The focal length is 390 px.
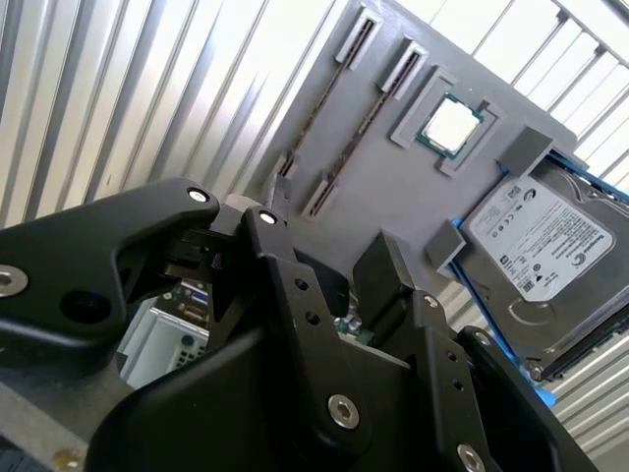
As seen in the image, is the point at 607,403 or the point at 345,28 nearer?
the point at 345,28

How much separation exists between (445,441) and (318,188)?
240mm

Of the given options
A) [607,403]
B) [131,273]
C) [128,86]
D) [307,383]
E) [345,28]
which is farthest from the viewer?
[607,403]

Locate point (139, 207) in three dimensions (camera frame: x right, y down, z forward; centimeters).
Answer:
(-3.9, -0.6, 8.7)

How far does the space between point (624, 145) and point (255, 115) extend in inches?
11.60

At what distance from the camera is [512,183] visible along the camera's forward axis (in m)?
0.294

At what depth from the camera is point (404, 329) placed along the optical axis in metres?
0.110

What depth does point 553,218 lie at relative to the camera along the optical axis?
24.7 cm

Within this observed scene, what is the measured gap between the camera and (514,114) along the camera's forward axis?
289mm

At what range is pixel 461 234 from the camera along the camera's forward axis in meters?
0.321

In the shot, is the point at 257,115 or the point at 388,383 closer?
the point at 388,383

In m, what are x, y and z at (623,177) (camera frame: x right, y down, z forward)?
(0.260, -0.048, 0.322)

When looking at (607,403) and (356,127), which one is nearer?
(356,127)

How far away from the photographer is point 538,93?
0.945 ft

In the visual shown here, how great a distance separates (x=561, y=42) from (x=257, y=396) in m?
0.321

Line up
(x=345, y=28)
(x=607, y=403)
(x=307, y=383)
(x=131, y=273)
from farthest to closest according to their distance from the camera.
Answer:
(x=607, y=403) > (x=345, y=28) > (x=131, y=273) > (x=307, y=383)

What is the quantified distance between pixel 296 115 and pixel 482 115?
0.135 metres

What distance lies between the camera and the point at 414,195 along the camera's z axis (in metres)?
0.319

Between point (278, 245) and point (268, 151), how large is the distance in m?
0.216

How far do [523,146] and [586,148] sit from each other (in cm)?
6.9

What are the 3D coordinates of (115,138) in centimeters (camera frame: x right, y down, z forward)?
(-15.5, -7.6, 30.3)

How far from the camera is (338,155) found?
30.3cm

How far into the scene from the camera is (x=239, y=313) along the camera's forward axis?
0.322 ft
